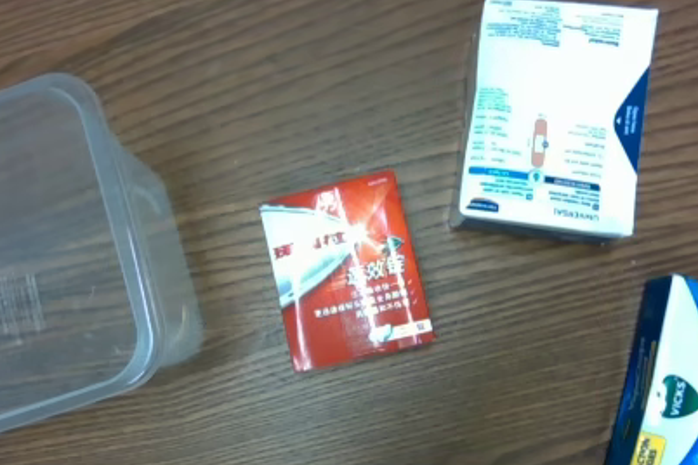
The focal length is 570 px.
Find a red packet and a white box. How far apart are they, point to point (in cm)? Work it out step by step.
Red packet: pixel (355, 307), depth ≈ 27.4 cm
White box: pixel (563, 54), depth ≈ 26.3 cm
Difference in the image plane ≈ 15.4 cm
Depth difference = 27.4 - 26.3 = 1.1 cm
Straight-line distance = sqrt(difference in the image plane^2 + depth difference^2) = sqrt(15.4^2 + 1.1^2) = 15.4 cm
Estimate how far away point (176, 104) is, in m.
0.32
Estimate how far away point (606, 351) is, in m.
0.29
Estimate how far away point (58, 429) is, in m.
0.32
